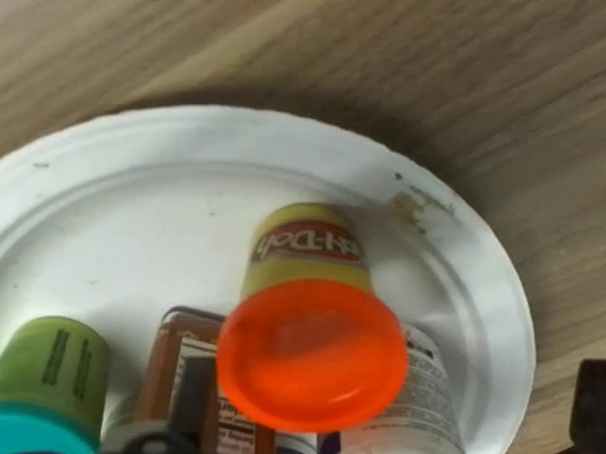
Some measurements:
(1) If this image were displayed mirrored, would the part of the white plate seen at (x=93, y=232) show up on the right or left half?
Solution: right
(2) Because of the white plate seen at (x=93, y=232), which side of the frame is the risky lane, right or left?
Solution: left
